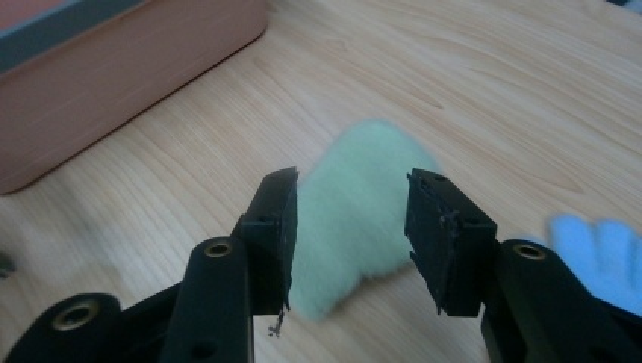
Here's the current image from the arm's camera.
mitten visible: Yep
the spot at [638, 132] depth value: 213 millimeters
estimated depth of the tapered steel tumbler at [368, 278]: Tapered steel tumbler not found
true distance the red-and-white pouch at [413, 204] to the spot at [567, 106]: Not found
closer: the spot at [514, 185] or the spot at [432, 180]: The spot at [432, 180]
